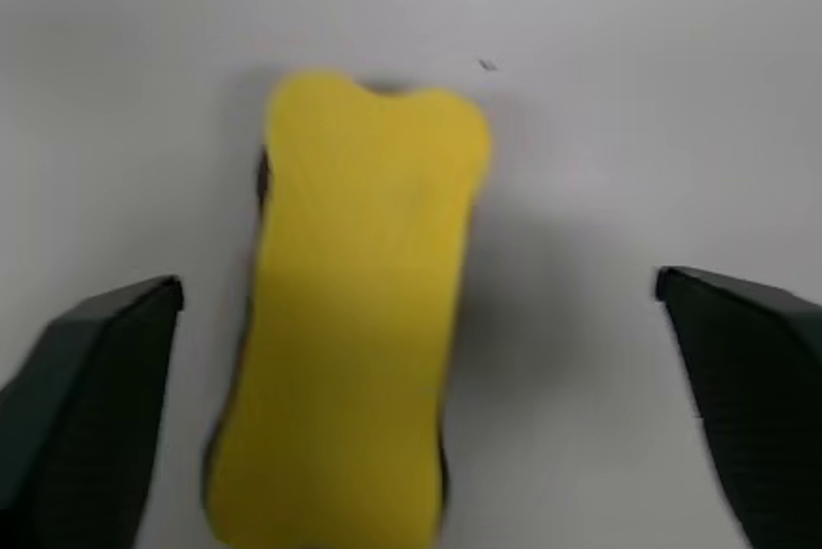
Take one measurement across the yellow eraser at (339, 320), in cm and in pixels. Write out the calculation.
True span: about 2.9 cm
Edge pixels: (251, 308), (450, 337)
Apparent span = sqrt((450 - 251)^2 + (337 - 308)^2) = 201 px
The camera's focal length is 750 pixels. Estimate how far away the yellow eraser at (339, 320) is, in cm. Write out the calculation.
Distance from the camera = focal length * true span / apparent span = 750 * 2.9 / 201 = 10.8 cm
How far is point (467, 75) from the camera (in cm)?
13.4
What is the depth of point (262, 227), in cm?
11.3
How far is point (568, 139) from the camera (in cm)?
13.2
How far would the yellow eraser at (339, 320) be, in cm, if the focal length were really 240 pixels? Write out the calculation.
Distance from the camera = focal length * true span / apparent span = 240 * 2.9 / 201 = 3.5 cm
